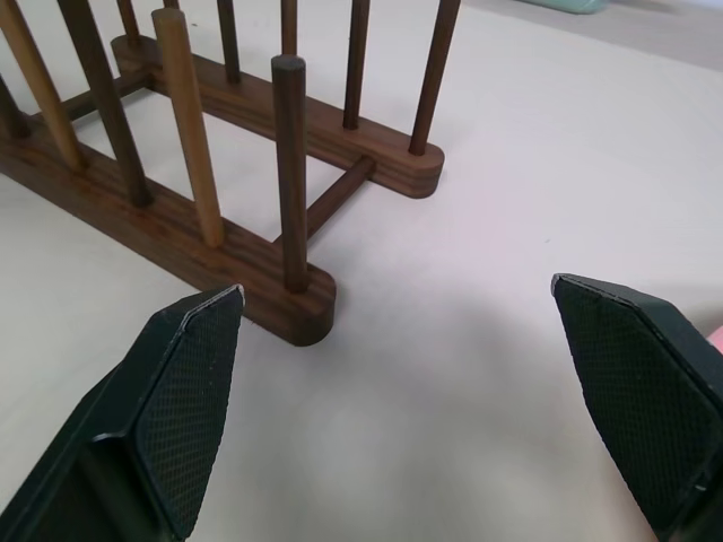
- Looking at this photo, is the point at 156,424 or the point at 498,350 farther from where the picture was taken?
= point at 498,350
- How much distance separates the camera from the point at 383,480 (millimetres)? Number only.
= 128
- How far off is the point at 203,401 from the point at 339,171 (millimetres)? Number only.
= 177
- Say the depth of the point at 399,503. Use millimetres. Number only.
= 125
- I want to know how far the point at 399,503 is from the point at 156,424. Use millimetres. Number only.
= 86
- I'm checking: the point at 646,487 further than 100 millimeters from the camera? Reply YES or NO.
= NO
